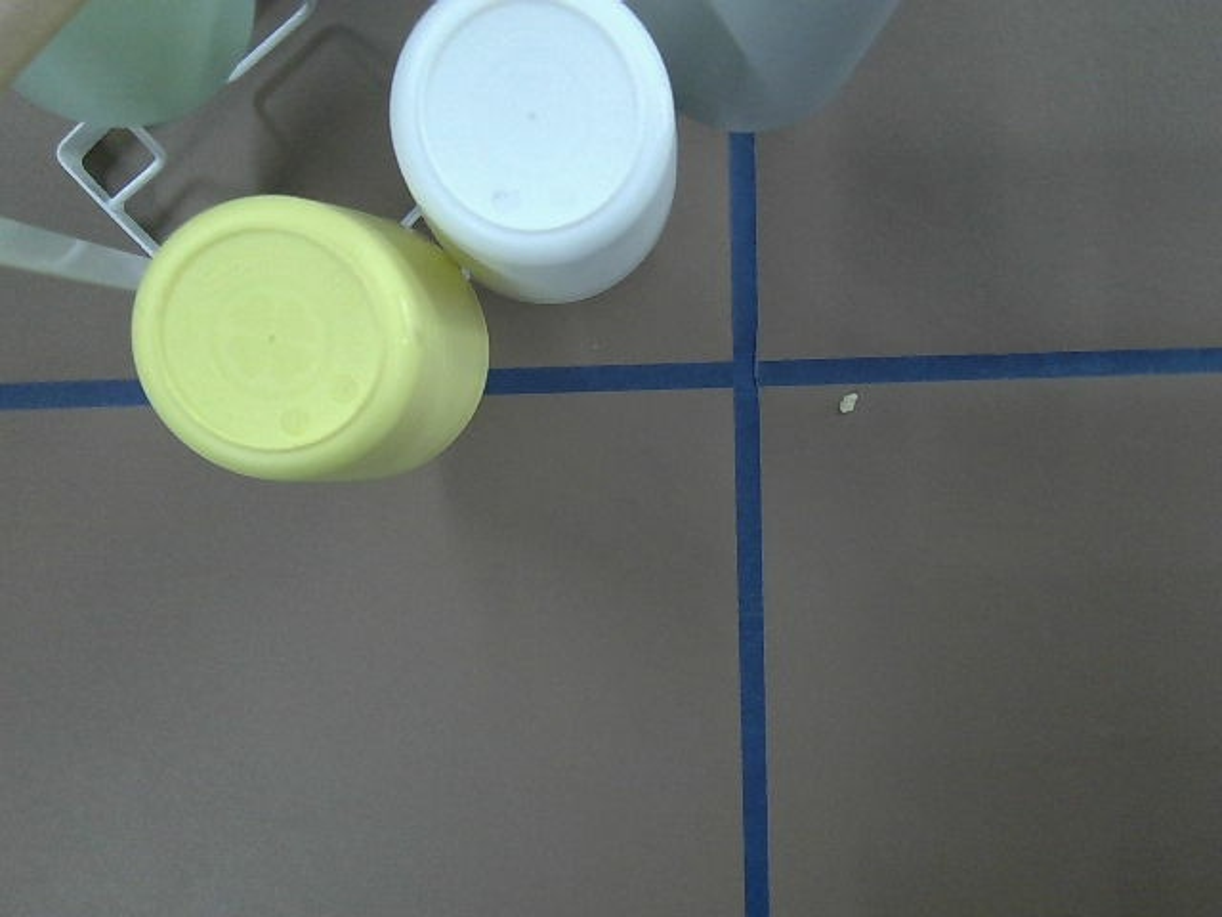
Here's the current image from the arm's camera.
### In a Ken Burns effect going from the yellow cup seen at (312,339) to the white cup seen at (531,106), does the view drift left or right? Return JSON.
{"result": "right"}

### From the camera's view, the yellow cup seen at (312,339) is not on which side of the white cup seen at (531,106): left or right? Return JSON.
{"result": "right"}

